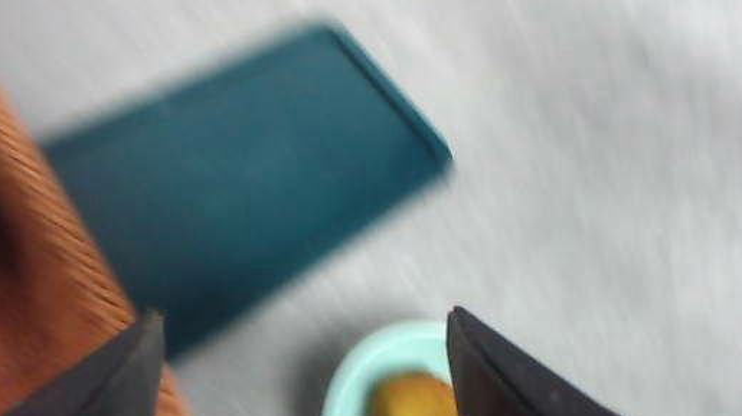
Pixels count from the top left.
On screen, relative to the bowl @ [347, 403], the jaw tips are higher.
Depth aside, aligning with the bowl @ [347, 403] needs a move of 2 cm to the right and 18 cm down.
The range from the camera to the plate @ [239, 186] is 43 cm.
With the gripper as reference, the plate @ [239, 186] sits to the left.
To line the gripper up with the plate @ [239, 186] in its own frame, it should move 5 cm to the left and 9 cm down.
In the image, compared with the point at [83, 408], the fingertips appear higher.
